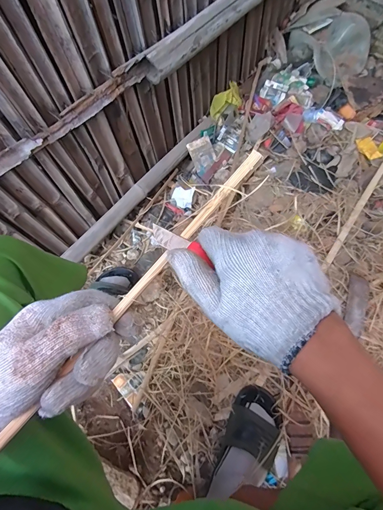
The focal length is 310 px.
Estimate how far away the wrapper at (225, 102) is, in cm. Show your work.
Edges: (209, 109), (240, 92)
Actual size ≈ 10.4 cm
Size in pixels = √((240 − 209)² + (109 − 92)²) = 35 px
Depth = focal length × actual size ÷ size in pixels = 310 × 10.4 ÷ 35 = 92.1 cm
